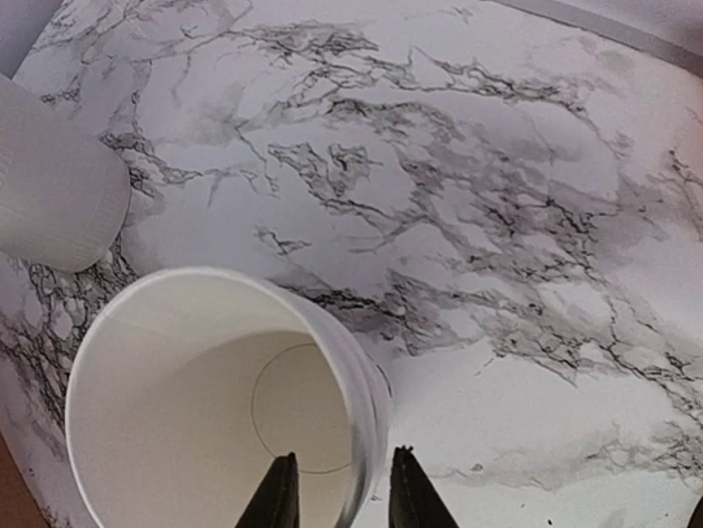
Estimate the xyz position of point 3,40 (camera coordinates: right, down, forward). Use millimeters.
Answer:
(-440, -278, 397)

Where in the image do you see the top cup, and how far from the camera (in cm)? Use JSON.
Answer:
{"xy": [194, 420], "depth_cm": 15.2}

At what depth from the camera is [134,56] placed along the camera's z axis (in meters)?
0.340

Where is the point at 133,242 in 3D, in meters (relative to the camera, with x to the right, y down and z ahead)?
(-0.154, -0.014, 0.292)

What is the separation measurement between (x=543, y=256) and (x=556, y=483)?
0.122 meters

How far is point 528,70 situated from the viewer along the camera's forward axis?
0.254m

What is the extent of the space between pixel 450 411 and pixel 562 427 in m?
0.061

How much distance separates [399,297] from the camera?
0.242m

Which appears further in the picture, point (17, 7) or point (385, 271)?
point (17, 7)

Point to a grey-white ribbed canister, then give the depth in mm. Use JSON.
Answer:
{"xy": [18, 173], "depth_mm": 204}

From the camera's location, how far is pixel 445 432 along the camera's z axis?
0.220m

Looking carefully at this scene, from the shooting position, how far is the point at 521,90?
0.828 feet

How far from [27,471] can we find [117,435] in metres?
0.272

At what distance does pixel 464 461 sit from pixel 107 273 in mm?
265

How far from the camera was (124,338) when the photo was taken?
121 millimetres

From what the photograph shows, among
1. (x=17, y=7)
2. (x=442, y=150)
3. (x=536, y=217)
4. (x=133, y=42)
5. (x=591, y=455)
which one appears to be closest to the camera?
(x=591, y=455)

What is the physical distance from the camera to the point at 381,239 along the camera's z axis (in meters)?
0.251

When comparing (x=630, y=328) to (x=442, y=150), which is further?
(x=442, y=150)

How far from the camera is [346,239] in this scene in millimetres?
256
